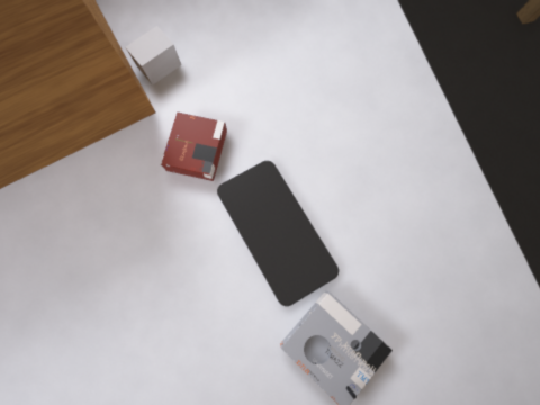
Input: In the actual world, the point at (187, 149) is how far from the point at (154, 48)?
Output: 12.9 centimetres
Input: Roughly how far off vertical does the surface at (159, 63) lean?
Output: 0°
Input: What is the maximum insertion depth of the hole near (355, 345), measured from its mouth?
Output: 0.6 centimetres
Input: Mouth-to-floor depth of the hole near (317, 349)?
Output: 0.9 centimetres
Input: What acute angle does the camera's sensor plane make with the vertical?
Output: 76°
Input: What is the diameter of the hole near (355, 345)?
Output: 1.1 centimetres
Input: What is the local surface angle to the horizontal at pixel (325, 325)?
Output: 0°
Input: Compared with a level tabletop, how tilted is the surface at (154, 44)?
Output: 0°
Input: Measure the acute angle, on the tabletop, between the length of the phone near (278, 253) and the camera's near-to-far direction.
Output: 33°
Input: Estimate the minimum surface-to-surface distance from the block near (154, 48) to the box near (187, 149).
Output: 6.5 centimetres
